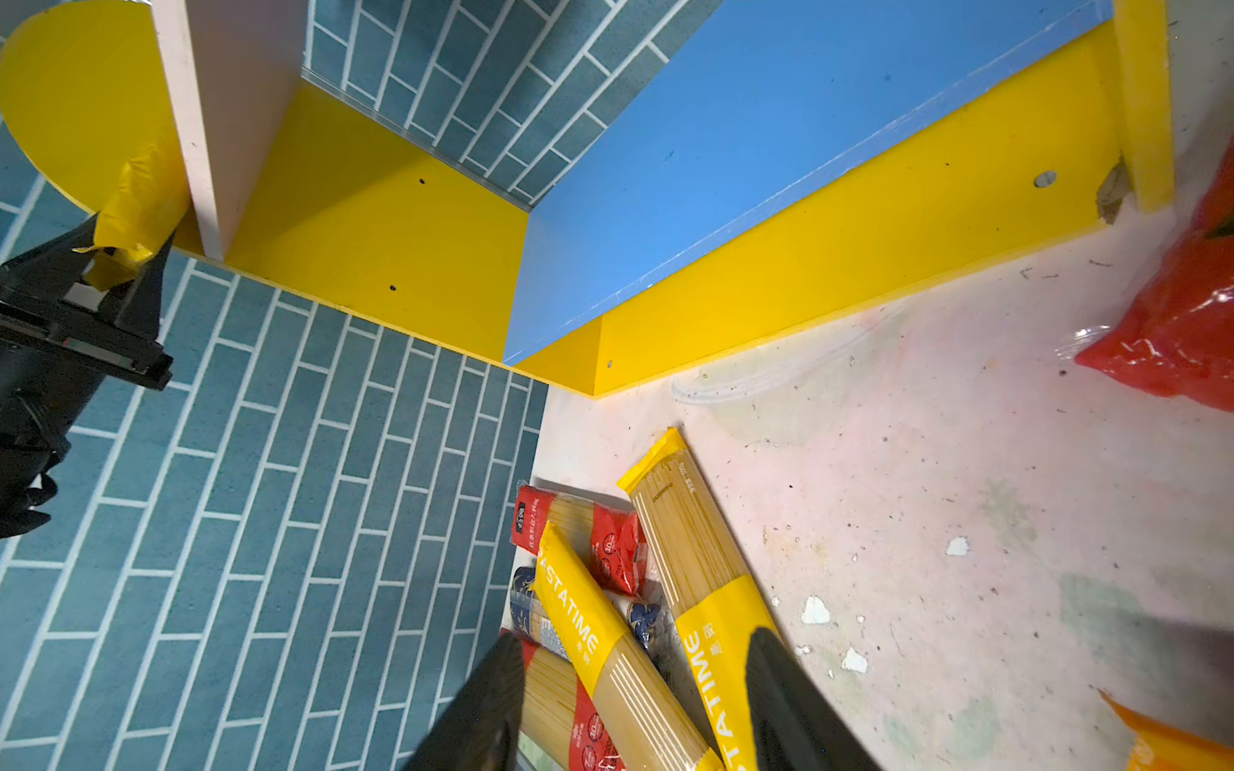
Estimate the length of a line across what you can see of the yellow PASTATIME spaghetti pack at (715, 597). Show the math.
Actual size ≈ 7.6 cm
Edge pixels: (673, 614), (754, 583)
Size in pixels = √((754 - 673)² + (614 - 583)²) = 87 px
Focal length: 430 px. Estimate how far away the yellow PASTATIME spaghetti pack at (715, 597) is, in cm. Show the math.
Distance from the camera = focal length × actual size / size in pixels = 430 × 7.6 / 87 = 37.6 cm
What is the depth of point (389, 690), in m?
0.617
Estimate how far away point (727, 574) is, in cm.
36.0
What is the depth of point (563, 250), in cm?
45.7
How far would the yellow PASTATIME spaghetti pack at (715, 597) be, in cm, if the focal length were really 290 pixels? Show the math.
Distance from the camera = focal length × actual size / size in pixels = 290 × 7.6 / 87 = 25.3 cm
